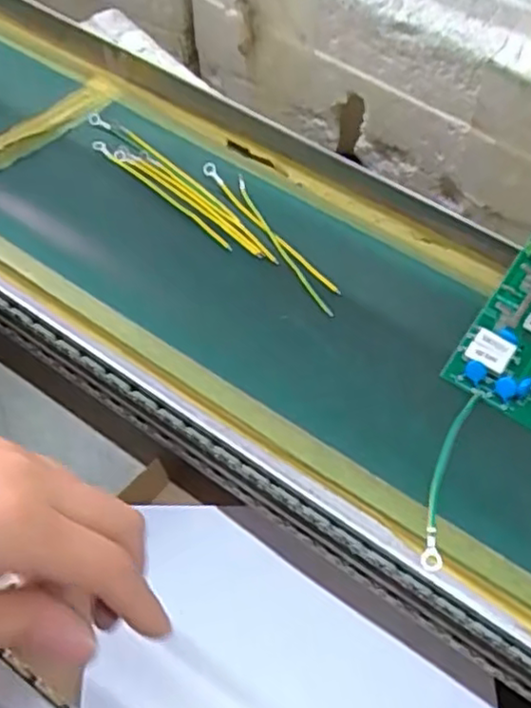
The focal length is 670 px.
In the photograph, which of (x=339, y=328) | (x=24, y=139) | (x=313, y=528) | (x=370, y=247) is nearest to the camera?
(x=313, y=528)

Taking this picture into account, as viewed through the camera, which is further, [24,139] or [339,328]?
[24,139]

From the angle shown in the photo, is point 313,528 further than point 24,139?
No

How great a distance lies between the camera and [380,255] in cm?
42.9

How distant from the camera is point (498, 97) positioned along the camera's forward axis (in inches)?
18.79

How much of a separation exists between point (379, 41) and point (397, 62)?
2.1 cm

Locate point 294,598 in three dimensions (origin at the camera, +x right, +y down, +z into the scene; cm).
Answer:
(1.9, 14.5, 39.4)

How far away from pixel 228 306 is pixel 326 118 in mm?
293

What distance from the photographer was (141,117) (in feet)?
1.674

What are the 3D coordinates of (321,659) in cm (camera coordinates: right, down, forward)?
(3.3, 17.4, 37.6)

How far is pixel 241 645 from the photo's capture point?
384 mm

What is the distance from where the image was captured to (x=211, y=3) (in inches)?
24.59

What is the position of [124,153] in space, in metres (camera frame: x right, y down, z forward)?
(-0.097, -0.141, 0.484)

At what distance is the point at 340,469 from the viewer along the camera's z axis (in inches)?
12.91

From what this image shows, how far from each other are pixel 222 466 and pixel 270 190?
0.205m

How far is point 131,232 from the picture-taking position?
43.3 cm

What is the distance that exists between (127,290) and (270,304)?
0.083m

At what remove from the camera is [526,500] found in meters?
0.335

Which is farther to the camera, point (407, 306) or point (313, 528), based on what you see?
point (407, 306)

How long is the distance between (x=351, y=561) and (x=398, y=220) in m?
0.226

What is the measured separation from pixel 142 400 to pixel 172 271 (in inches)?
3.37

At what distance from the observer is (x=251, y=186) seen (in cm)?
46.7

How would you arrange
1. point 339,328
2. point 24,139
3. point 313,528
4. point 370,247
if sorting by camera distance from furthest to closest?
point 24,139 → point 370,247 → point 339,328 → point 313,528
